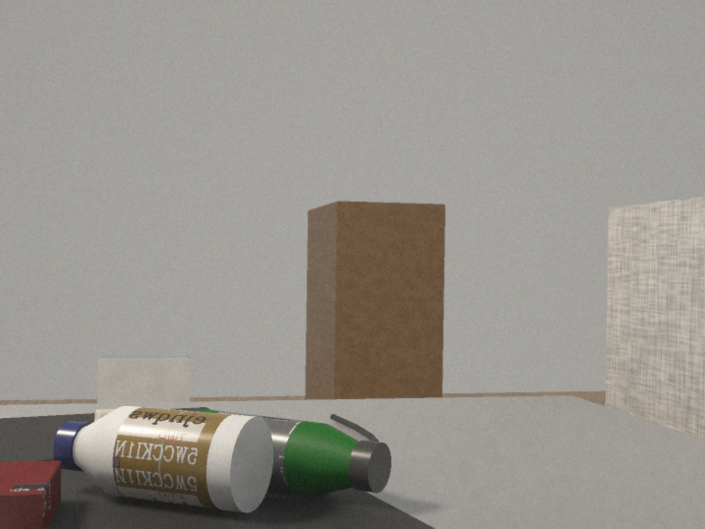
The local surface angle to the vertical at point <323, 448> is 32 deg.
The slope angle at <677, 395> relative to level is 90 deg.
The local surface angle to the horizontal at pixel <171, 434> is 49 deg.
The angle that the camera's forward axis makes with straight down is 90 deg.
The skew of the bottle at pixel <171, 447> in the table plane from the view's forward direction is 69 deg.
